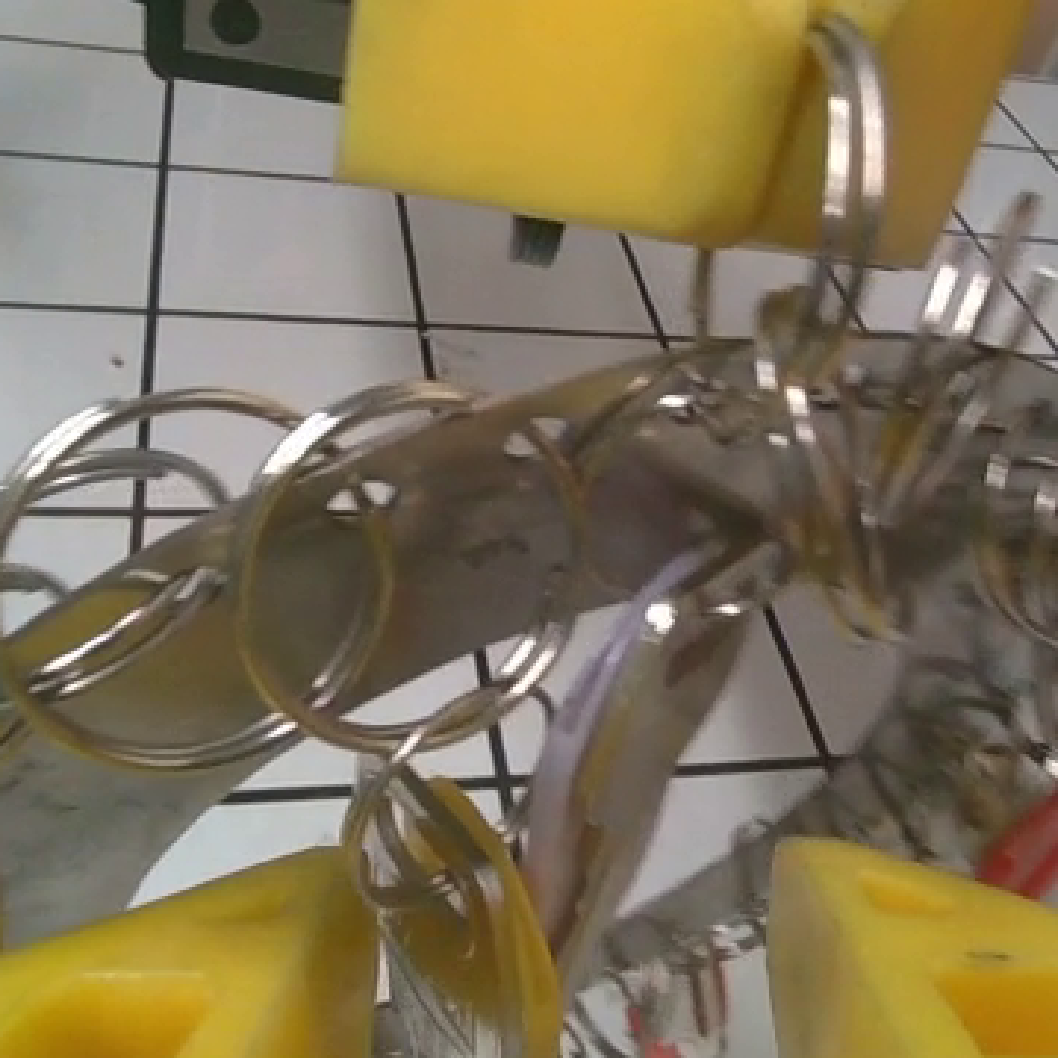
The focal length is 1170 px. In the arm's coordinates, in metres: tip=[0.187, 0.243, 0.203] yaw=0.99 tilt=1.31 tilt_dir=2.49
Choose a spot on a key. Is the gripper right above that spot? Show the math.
Key: pixel (470, 959)
Where the gripper would land: below the image
Offset right in the image ≈ -0.008 m
Offset up in the image ≈ -0.004 m
Image right, in the arm's axes = (cos(yaw), sin(yaw)) = (cos(0.99), sin(0.99)) = (0.549, 0.836)
Image up, in the arm's axes = (-sin(yaw), cos(yaw)) = (-0.836, 0.549)
Move = offset right × image right + offset up × image up = -0.008 × (0.549, 0.836) + (-0.004) × (-0.836, 0.549) = (-0.001, -0.009) m
New position = tip + move = (0.187, 0.243) + (-0.001, -0.009) = (0.186, 0.234) m
Length of the move = √((-0.001)² + (-0.009)²) = 0.009 m
Lined up (within 0.02 m)? 0.009 < 0.02, so yes
